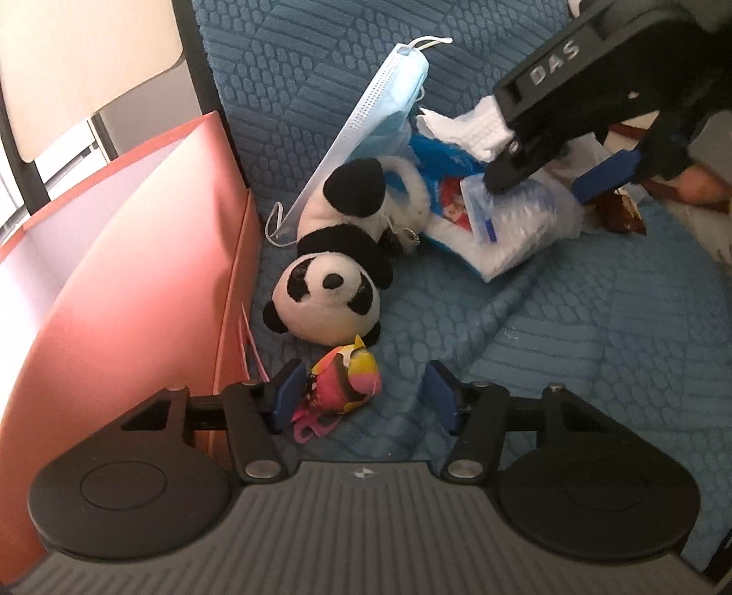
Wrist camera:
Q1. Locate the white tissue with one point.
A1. (x=467, y=128)

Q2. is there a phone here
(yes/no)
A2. no

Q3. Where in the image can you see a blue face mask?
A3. (x=380, y=119)

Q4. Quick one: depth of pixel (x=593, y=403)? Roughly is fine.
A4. approx. 15 cm

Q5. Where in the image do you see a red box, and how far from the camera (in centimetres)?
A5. (x=151, y=256), 13 cm

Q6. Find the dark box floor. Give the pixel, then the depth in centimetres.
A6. can't see any dark box floor

